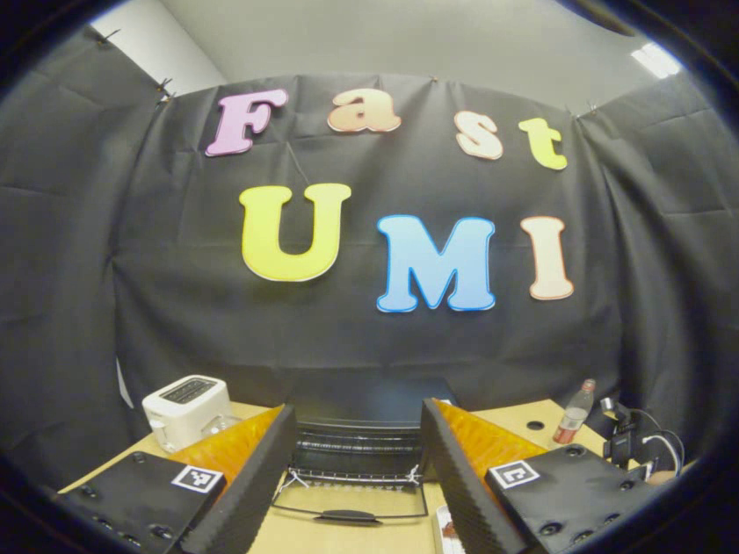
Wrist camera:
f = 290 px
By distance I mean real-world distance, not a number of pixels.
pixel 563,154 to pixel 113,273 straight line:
72.8 inches
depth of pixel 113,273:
28.1 inches
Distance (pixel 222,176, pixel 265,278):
17.0 inches
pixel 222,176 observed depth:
31.2 inches
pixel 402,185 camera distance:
32.6 inches
